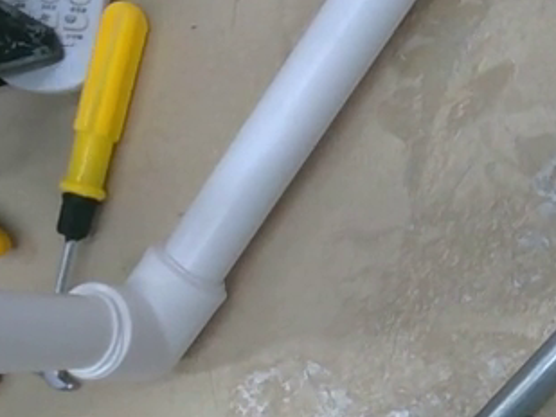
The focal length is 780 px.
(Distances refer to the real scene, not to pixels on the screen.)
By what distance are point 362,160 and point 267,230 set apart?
0.04 m

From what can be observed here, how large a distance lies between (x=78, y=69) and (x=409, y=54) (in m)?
0.14

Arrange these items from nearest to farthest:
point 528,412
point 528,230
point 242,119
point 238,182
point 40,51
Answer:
point 528,412, point 528,230, point 238,182, point 242,119, point 40,51

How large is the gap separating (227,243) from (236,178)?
2.3cm

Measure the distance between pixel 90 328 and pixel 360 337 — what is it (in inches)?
3.61

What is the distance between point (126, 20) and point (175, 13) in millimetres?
21

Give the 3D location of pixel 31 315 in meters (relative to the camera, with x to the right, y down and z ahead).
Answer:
(-0.073, 0.032, 0.234)

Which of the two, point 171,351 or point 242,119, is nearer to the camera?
point 171,351

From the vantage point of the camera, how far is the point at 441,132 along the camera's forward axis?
272 millimetres

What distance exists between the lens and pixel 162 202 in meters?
0.32

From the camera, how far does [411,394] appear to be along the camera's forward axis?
0.850 feet

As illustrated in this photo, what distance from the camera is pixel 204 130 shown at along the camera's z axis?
32.1 cm

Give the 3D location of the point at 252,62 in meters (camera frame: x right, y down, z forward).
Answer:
(-0.009, -0.056, 0.315)

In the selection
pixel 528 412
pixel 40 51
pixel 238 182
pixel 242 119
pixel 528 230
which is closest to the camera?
pixel 528 412

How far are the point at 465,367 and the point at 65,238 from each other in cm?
17.5

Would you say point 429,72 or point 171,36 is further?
point 171,36

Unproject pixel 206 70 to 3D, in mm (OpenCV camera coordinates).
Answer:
(-28, -54, 325)

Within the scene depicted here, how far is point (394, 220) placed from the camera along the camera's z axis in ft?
0.90

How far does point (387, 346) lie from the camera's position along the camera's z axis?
0.27m

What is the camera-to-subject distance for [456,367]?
9.98 inches

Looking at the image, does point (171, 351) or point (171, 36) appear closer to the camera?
point (171, 351)

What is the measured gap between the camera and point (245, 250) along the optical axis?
30.1 cm

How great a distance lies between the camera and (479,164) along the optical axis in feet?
0.86
